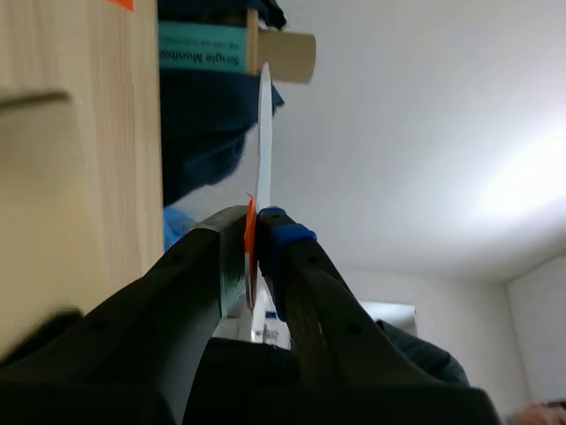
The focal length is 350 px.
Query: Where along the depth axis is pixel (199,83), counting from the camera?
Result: 499 millimeters
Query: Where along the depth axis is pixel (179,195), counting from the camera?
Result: 621 millimeters
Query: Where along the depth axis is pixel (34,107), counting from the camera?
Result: 117 millimeters
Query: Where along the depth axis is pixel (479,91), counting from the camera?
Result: 1014 millimeters
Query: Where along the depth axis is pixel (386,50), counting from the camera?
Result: 948 millimeters
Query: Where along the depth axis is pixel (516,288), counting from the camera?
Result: 2103 millimeters
